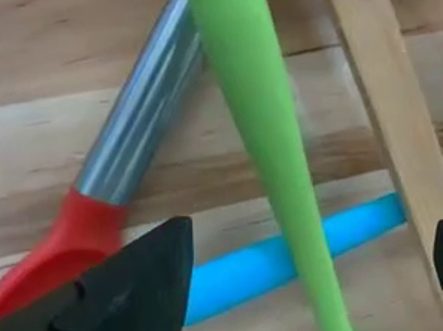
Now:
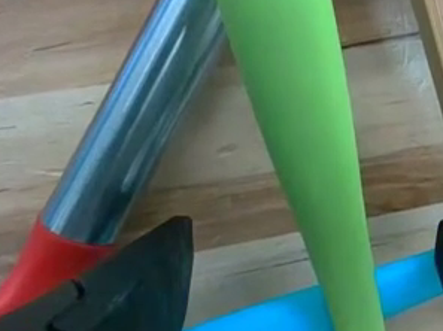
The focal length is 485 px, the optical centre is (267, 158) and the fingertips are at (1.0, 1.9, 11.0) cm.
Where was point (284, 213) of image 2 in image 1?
[257, 181]
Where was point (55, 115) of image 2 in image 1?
[79, 111]
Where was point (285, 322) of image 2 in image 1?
[260, 264]
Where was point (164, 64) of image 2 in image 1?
[160, 72]
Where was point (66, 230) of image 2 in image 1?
[91, 198]
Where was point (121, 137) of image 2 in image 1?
[130, 127]
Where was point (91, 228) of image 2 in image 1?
[111, 196]
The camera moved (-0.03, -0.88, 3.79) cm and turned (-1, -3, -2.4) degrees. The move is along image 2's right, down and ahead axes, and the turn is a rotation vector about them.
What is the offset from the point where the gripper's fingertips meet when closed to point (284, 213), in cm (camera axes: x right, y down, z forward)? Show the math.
Match in image 1: (257, 181)
Lens distortion: small
Corrected for the turn = (257, 181) rotated by (1, 3, 2.4) degrees = (282, 173)
Parallax in y = 173 − 213 = -40 px
Pixels from centre = 173 − 158 = 15 px
Depth = (focal length × move down − pixels from centre × move ahead) ÷ parallax = (485 × (-0.88) − 15 × 3.79) ÷ (-40) = (-426.8 − 56.85) ÷ (-40) = -483.65 ÷ (-40) = 12.1 cm
Right of the camera = (x − centre x) × depth ÷ focal length = (284 − 267) × 12.1 ÷ 485 = 0.4 cm
Down from the camera = (y − centre y) × depth ÷ focal length = (213 − 158) × 12.1 ÷ 485 = 1.4 cm
From the fingertips = (right, down, depth) − fingertips = (0.4, 1.4, 12.1) − (1.0, 1.9, 11.0) = (-0.6, -0.5, 1.1) cm
Between the fingers? maybe
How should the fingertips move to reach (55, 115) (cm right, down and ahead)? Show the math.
Match in image 1: (79, 111)
Lens distortion: small
Corrected for the turn = (79, 111) rotated by (1, 3, 2.4) degrees = (110, 96)
Parallax in x = 110 − 55 = 55 px
Pixels from centre = 110 − 267 = -157 px
Depth = (focal length × move right − pixels from centre × move ahead) ÷ parallax = (485 × (-0.03) − (-157) × 3.79) ÷ 55 = (-14.55 − (-595.03)) ÷ 55 = 580.48 ÷ 55 = 10.6 cm
Right of the camera = (x − centre x) × depth ÷ focal length = (55 − 267) × 10.6 ÷ 485 = -4.6 cm
Down from the camera = (y − centre y) × depth ÷ focal length = (115 − 158) × 10.6 ÷ 485 = -0.9 cm
From the fingertips = (right, down, depth) − fingertips = (-4.6, -0.9, 10.6) − (1.0, 1.9, 11.0) = (-5.6, -2.8, -0.4) cm
Between the fingers? no
